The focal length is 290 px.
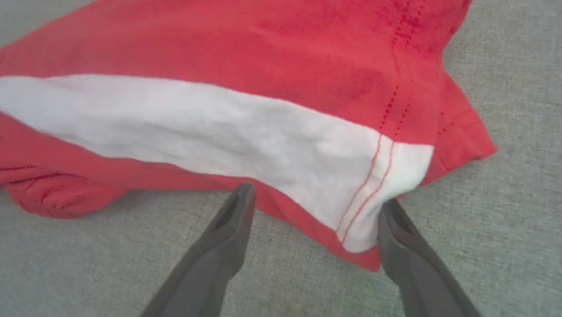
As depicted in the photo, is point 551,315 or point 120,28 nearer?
point 551,315

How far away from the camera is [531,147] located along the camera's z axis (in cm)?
10.3

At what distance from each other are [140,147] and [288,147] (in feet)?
0.198

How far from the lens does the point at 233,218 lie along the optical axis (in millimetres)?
86

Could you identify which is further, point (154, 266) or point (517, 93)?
point (154, 266)

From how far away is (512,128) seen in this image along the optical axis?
0.107 m

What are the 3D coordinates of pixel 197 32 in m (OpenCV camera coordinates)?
(-0.029, -0.045, 0.106)

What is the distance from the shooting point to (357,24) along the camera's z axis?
4.24 inches

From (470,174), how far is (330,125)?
0.061m

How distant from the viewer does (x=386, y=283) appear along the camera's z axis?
0.103m

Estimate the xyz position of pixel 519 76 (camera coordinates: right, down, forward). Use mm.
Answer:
(100, -34, 114)

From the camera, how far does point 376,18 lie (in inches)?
4.24

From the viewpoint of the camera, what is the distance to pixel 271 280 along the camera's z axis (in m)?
0.116

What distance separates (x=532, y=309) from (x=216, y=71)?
5.23 inches

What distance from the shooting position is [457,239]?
100mm

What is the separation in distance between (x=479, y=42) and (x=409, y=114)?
0.070 metres

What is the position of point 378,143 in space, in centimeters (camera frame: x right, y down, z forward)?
(3.0, -0.5, 8.8)

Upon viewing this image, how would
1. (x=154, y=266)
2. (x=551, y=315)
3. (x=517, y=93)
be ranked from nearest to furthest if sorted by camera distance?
(x=551, y=315)
(x=517, y=93)
(x=154, y=266)

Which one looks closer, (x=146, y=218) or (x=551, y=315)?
(x=551, y=315)

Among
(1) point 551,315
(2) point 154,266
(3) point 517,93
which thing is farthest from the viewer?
(2) point 154,266

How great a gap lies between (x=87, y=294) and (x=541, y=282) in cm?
18.9

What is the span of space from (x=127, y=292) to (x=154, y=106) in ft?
0.290

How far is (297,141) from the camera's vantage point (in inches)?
3.82
